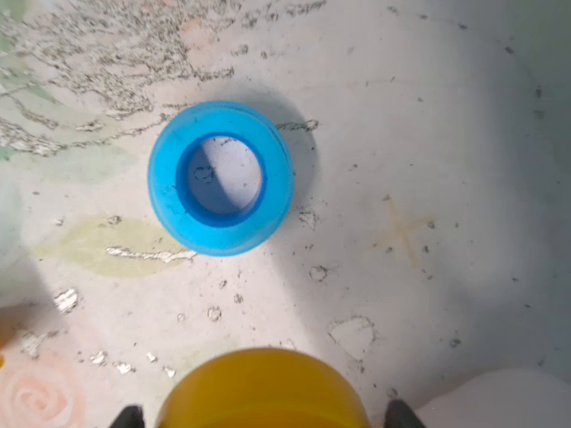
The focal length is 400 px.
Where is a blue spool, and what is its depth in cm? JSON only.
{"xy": [215, 233], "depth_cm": 14.8}
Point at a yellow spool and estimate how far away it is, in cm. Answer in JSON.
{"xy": [262, 404], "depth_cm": 7.2}
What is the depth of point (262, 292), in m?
0.17
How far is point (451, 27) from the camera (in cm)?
16.4
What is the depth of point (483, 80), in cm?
16.7
